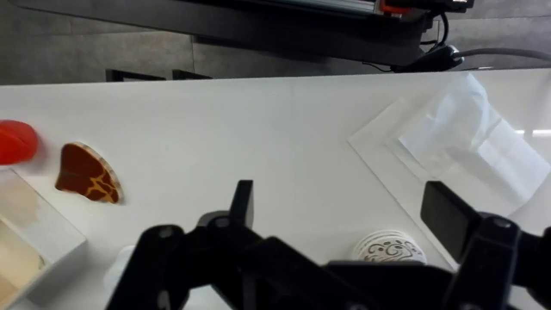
Can the camera see the countertop right now?
Yes.
depth from camera for point <366, 246>
Roughly 399 mm.
